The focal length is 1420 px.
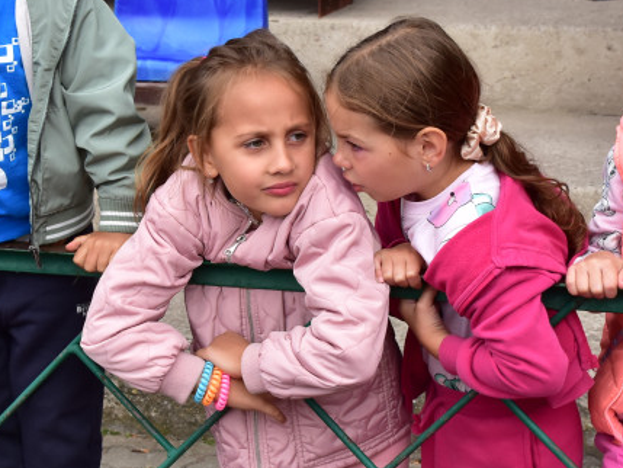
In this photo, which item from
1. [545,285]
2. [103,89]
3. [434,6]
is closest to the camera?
[545,285]

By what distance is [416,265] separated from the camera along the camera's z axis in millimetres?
2099

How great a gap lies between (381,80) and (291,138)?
169 mm

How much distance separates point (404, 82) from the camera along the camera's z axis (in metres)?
2.08

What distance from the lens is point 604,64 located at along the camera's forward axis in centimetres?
510

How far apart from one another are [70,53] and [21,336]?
504 mm

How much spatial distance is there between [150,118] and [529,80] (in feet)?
4.65

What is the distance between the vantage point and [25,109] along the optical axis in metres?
2.39

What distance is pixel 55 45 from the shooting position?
2343 mm

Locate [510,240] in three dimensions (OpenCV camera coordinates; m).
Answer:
(0.28, 0.01, 2.02)

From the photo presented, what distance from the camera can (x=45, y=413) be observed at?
2494mm

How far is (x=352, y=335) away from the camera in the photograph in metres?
2.03

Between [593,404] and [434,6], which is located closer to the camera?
[593,404]

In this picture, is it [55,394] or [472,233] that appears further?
[55,394]

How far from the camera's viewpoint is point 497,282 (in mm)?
1986

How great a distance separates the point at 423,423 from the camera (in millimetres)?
2274

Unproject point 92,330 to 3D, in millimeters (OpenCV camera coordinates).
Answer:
(-337, 148, 2160)

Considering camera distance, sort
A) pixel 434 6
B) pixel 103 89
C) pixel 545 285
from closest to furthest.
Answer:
pixel 545 285
pixel 103 89
pixel 434 6

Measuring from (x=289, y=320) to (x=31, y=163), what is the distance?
0.52 m

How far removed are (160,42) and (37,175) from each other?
9.29 feet

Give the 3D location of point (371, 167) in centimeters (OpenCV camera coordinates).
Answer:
(9, -10, 211)

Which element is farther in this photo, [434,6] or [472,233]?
[434,6]

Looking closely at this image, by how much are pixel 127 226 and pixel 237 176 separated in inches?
10.7
